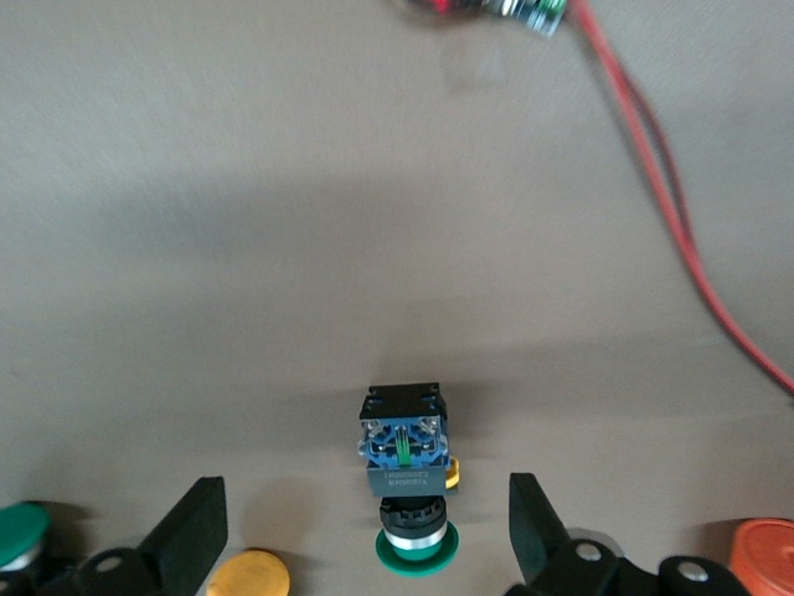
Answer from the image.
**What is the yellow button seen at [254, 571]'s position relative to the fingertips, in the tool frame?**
Left by 6.3 cm, down by 7.9 cm, forward by 6.9 cm.

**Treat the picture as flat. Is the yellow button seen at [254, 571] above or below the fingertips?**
Below.

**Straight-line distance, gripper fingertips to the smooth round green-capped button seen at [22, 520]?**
~20.2 cm.

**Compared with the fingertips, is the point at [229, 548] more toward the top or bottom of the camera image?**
Bottom.

